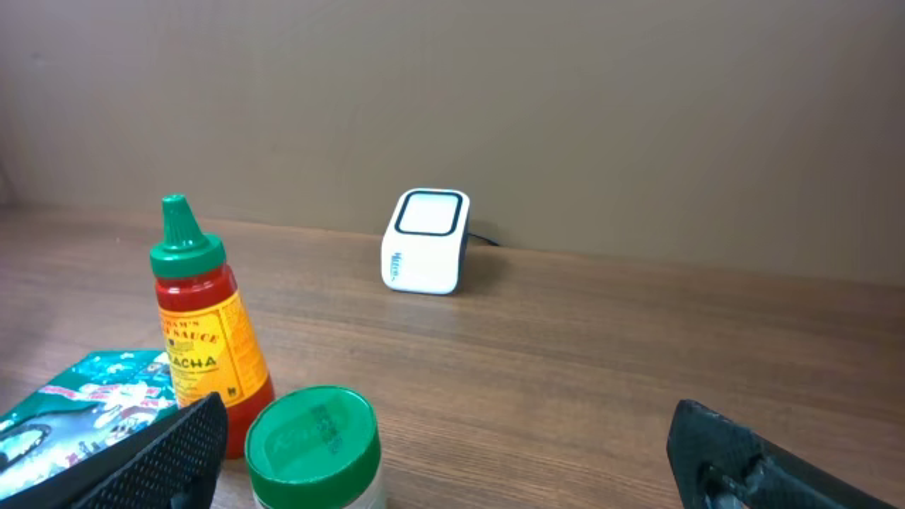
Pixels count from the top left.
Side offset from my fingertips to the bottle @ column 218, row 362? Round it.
Left: 14 cm
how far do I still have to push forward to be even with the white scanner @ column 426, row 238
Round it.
About 40 cm
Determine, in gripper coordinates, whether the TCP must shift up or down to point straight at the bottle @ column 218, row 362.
Down
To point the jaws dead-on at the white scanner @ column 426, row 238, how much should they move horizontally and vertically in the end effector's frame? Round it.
Left: 3 cm, down: 13 cm
